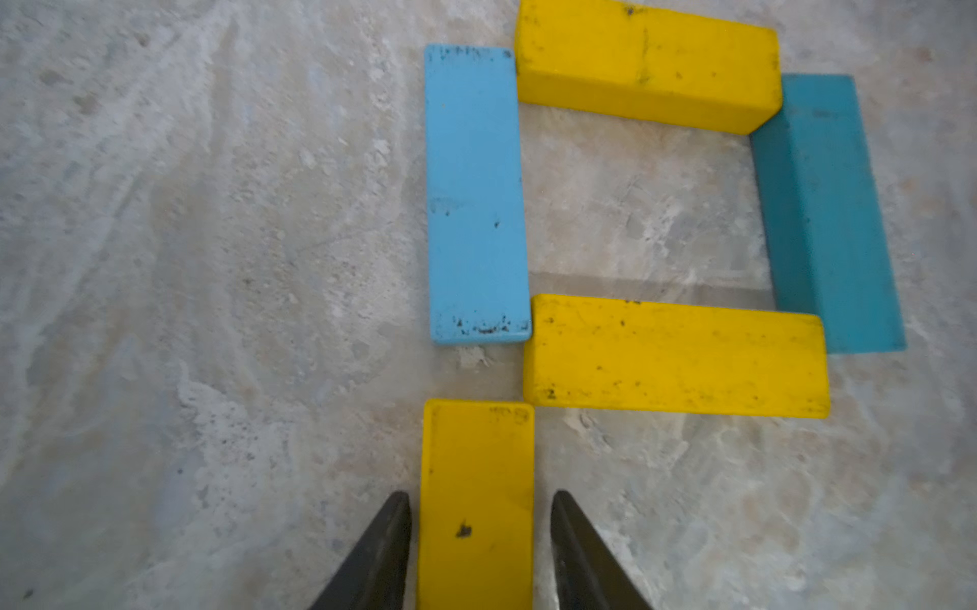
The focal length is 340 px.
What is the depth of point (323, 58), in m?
0.117
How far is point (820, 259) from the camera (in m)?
0.109
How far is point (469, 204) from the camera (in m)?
0.100
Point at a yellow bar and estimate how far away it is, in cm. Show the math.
Pixel: (476, 462)
Endpoints: (420, 504), (532, 505)
Size in pixels = √((532 − 420)² + (505 − 504)²) = 112 px
Actual size ≈ 2.9 cm
Distance = focal length × actual size ÷ size in pixels = 340 × 2.9 ÷ 112 = 8.8 cm
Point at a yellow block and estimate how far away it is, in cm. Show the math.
Pixel: (612, 354)
Endpoints: (525, 349), (826, 364)
Size in pixels = √((826 − 525)² + (364 − 349)²) = 301 px
Actual size ≈ 9.2 cm
Distance = focal length × actual size ÷ size in pixels = 340 × 9.2 ÷ 301 = 10.4 cm
